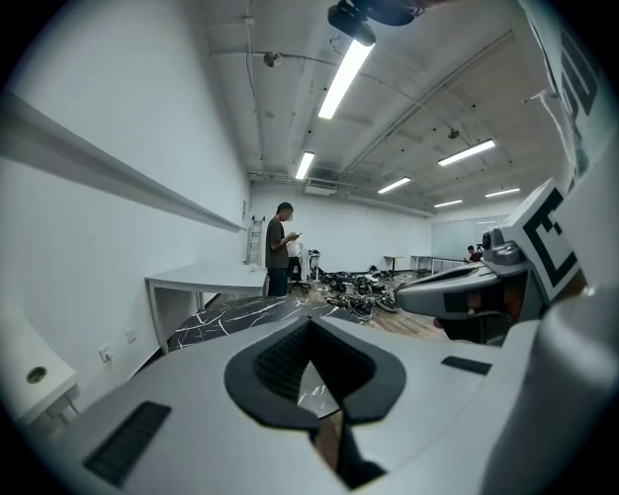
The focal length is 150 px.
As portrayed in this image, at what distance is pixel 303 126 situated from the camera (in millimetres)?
2321

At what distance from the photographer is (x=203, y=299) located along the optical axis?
174.0 centimetres

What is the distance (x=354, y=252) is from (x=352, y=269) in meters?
0.605

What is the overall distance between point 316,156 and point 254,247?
10.787ft

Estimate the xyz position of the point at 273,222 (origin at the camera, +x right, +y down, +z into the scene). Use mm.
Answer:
(-403, -277, 1621)

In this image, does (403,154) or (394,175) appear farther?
(394,175)

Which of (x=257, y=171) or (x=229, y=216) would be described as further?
(x=257, y=171)

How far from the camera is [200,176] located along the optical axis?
4.666 feet

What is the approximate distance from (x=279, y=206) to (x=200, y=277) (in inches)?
45.58

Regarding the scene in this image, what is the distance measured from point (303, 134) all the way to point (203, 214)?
2.383 metres

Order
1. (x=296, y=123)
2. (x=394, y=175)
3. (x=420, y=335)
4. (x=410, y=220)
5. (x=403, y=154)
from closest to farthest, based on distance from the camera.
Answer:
(x=420, y=335) < (x=296, y=123) < (x=403, y=154) < (x=394, y=175) < (x=410, y=220)

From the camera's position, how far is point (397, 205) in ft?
16.683

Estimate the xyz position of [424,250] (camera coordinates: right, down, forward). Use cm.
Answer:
(520.5, 14.7, 576.1)

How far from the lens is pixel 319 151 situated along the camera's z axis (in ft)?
11.056

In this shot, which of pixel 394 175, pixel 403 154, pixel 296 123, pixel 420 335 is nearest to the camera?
pixel 420 335

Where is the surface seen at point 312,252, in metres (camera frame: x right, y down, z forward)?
(0.097, 0.139, 4.184)

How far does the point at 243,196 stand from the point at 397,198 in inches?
212.75

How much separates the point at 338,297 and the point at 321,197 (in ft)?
11.845

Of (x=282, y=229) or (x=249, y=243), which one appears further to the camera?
(x=249, y=243)

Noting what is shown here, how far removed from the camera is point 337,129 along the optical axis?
2.574 meters

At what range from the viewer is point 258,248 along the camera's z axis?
464.4cm

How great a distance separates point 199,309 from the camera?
170.2 centimetres

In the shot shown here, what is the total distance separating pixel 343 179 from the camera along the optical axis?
466.4 centimetres
